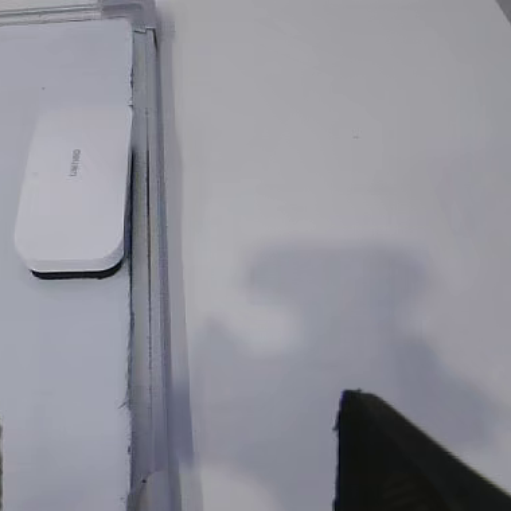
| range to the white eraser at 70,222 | 36.7 cm. |
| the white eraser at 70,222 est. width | 6.1 cm. |
